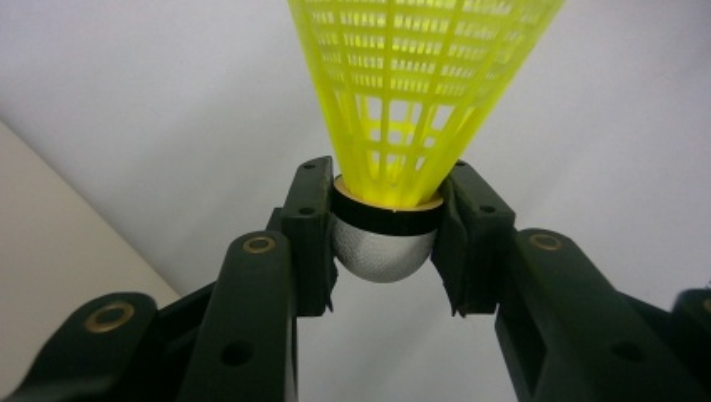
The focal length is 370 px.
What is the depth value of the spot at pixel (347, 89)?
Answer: Its depth is about 7.4 centimetres.
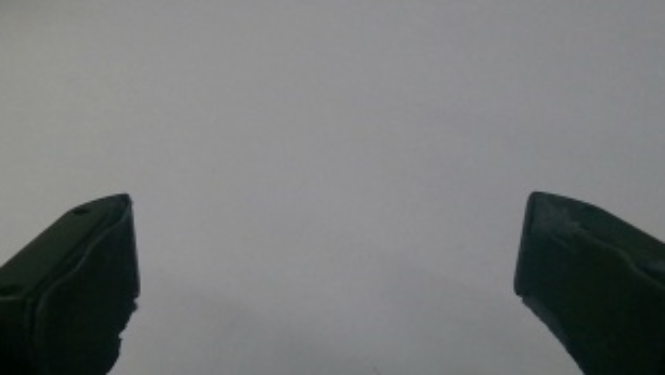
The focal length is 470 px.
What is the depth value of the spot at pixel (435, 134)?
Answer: Its depth is about 22.1 centimetres.
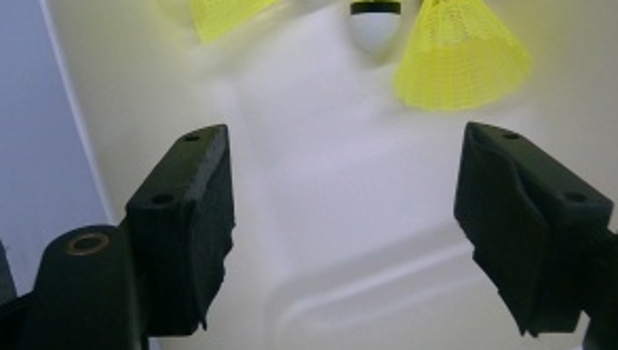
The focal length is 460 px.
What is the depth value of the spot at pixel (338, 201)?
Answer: Its depth is about 25.2 centimetres.
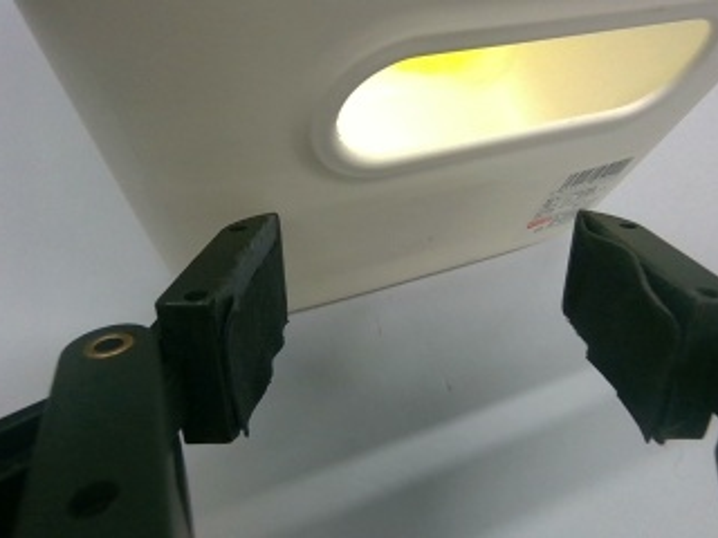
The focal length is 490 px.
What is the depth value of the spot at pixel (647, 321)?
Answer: Its depth is about 7.9 centimetres.
